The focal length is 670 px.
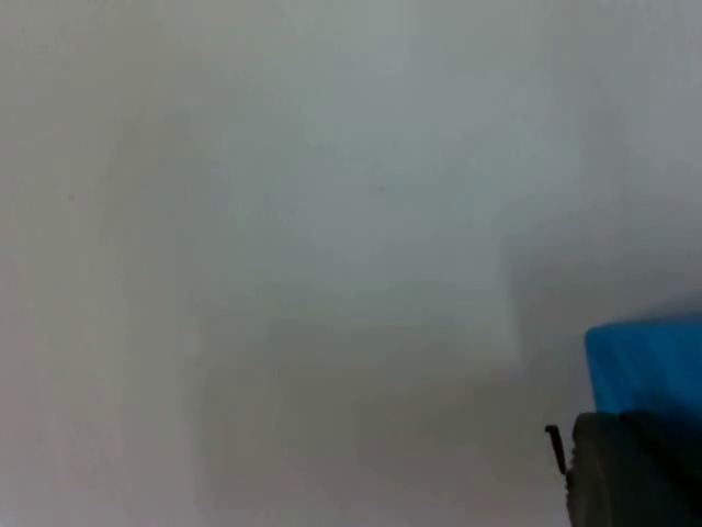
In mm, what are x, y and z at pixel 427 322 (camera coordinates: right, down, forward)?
(15, 10, 145)

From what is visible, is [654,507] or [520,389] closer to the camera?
[654,507]

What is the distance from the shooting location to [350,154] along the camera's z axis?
145 mm

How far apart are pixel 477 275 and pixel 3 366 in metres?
0.096

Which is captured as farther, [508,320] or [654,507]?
[508,320]

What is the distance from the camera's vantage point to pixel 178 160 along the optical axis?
137 mm

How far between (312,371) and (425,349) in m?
0.025

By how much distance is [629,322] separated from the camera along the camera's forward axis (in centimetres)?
15.2

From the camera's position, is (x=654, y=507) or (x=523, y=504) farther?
(x=523, y=504)

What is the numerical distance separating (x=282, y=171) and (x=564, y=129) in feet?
0.213

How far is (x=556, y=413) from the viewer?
14.9cm

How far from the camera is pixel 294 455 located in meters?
0.136

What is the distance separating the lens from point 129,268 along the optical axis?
13.3cm

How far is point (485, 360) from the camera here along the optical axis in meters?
0.146

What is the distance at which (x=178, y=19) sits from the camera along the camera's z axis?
14.0cm

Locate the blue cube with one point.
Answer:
(646, 366)

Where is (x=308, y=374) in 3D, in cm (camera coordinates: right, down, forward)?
(-1.0, 2.0, 13.8)

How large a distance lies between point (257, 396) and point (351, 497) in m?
0.028
